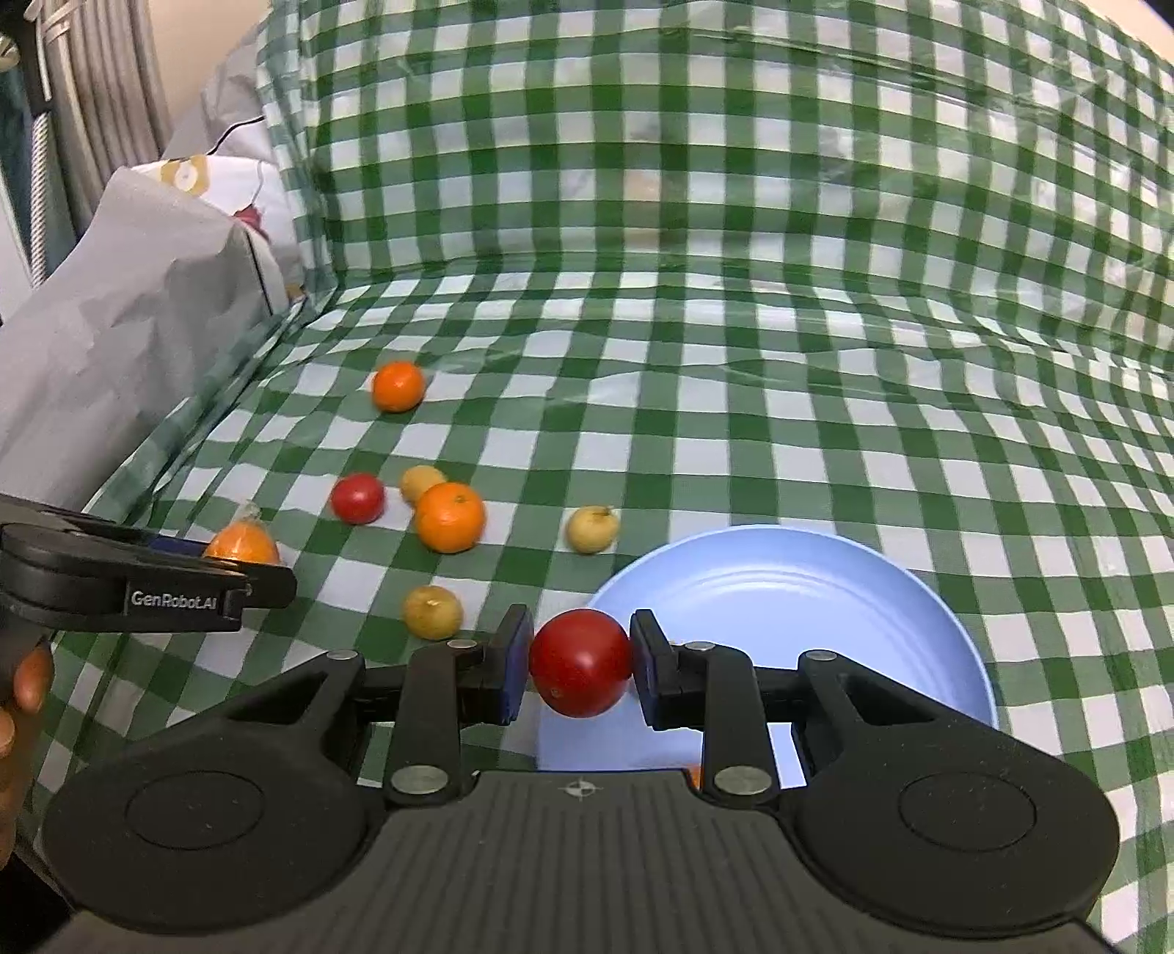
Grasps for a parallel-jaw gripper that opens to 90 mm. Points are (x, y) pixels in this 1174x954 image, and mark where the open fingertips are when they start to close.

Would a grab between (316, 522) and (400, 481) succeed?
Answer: Yes

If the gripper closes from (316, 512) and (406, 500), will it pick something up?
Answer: Yes

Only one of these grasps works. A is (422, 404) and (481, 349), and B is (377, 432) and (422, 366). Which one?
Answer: B

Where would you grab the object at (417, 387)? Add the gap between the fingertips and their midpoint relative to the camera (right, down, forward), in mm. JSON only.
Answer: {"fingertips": [[352, 426], [447, 371]], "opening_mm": 84, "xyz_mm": [-136, -69, 387]}

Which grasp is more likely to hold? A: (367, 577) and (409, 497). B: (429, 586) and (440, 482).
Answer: B

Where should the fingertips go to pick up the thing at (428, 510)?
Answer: [[405, 550], [504, 507]]

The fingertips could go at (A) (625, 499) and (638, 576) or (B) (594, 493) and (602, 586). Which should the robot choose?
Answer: B

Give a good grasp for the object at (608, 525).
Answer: [[528, 528], [660, 537]]

